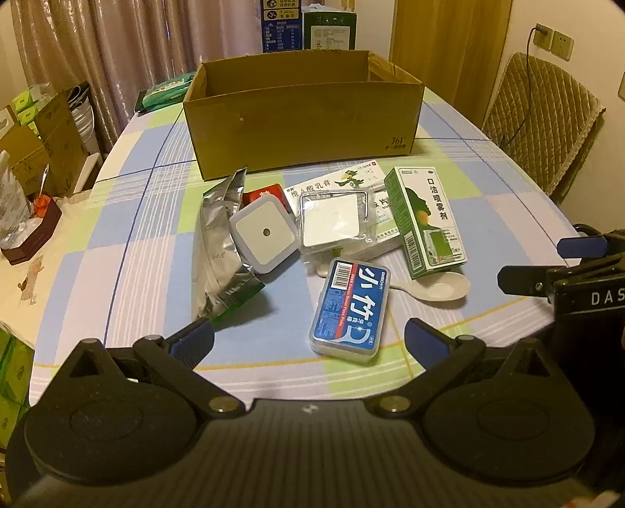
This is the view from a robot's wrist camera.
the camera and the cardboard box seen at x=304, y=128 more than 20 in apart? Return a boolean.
false
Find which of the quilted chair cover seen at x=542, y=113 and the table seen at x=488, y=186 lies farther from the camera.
the quilted chair cover
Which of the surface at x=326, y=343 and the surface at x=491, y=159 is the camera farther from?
the surface at x=491, y=159
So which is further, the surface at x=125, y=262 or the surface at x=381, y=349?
the surface at x=125, y=262
